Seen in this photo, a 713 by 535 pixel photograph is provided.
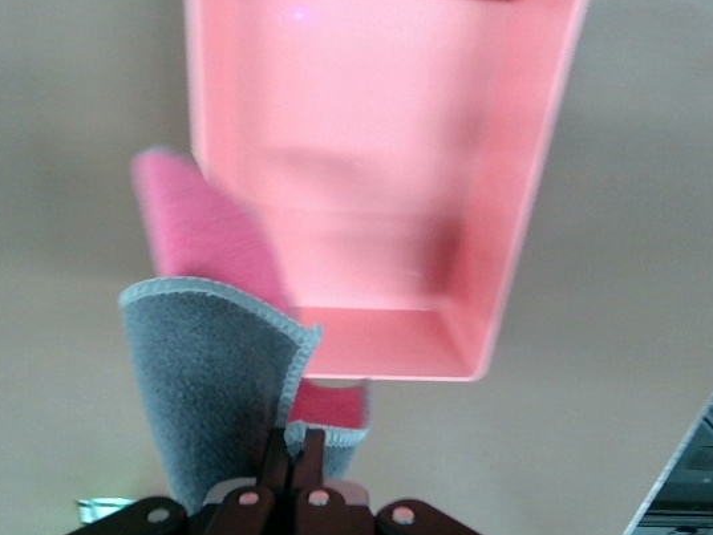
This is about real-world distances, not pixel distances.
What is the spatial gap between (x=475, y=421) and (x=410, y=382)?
4.19 inches

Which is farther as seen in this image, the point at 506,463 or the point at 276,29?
the point at 506,463

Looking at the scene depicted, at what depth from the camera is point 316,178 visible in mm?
465

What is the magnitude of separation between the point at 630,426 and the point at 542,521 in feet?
0.645

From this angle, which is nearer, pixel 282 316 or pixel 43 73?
pixel 282 316

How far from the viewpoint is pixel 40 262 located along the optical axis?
1.562ft

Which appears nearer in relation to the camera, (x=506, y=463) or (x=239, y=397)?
(x=239, y=397)

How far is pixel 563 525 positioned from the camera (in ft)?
2.448

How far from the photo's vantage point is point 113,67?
1.327ft

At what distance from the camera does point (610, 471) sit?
2.285 feet

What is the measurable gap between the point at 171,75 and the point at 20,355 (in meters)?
0.340

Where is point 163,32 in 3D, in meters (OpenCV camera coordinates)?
(-0.151, -0.185, 0.397)

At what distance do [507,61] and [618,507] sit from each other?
2.131 ft

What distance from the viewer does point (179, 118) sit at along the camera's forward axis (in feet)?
1.406

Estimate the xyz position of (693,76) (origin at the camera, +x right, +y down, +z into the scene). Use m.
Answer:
(0.291, -0.165, 0.455)

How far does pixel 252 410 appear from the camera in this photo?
0.507 feet

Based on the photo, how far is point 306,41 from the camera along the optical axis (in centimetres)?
41.1

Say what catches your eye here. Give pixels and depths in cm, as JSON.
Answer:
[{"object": "bin", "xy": [510, 258], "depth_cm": 41.4}, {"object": "cloth", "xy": [209, 384], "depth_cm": 15.5}]
